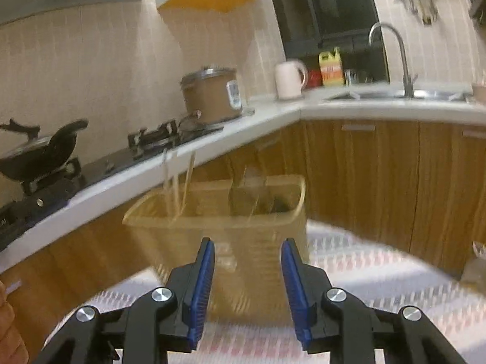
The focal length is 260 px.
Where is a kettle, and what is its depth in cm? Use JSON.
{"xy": [290, 79], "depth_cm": 140.1}
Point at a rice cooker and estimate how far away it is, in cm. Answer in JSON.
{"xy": [213, 94], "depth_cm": 104.2}
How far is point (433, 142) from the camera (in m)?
0.755
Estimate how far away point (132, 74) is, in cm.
105.5
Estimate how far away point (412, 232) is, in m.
0.951
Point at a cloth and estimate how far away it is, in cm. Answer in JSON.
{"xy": [417, 277], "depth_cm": 25.5}
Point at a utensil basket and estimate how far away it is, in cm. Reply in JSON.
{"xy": [263, 244], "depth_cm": 21.0}
